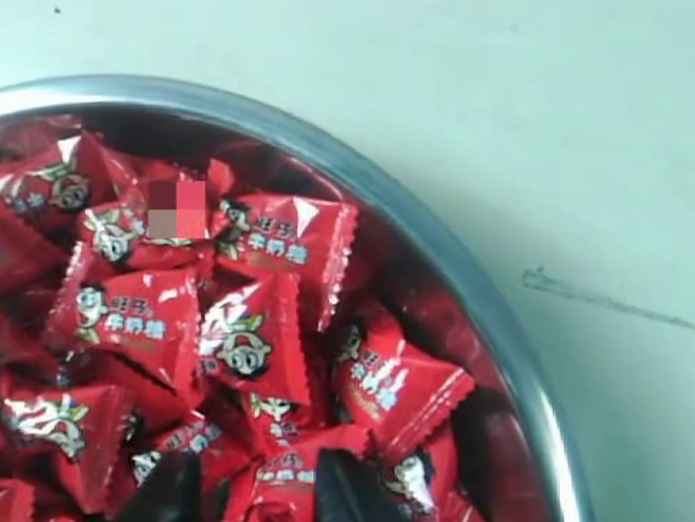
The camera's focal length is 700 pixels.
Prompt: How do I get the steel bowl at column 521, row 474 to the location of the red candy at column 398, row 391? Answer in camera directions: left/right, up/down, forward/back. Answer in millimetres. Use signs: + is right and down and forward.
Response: (-23, -16, 14)

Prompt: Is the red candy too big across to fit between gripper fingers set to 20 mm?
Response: Yes

